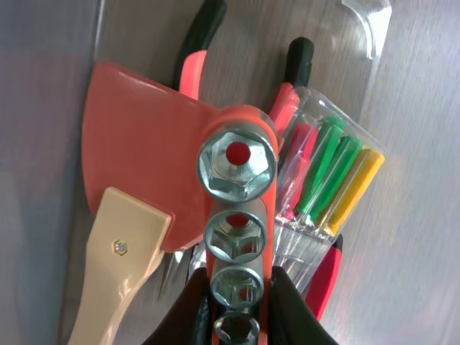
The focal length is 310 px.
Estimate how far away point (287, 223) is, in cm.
16.3
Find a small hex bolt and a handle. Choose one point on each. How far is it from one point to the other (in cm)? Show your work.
Small hex bolt: pixel (121, 249), depth ≈ 14.4 cm
Handle: pixel (131, 224), depth ≈ 14.3 cm
Difference across the image ≈ 1.3 cm
Depth difference = 14.4 - 14.3 = 0.1 cm
Straight-line distance = √(difference across the image² + depth difference²) = √(1.3² + 0.1²) = 1.3 cm
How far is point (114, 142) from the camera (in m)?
0.147
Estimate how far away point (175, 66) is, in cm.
15.2
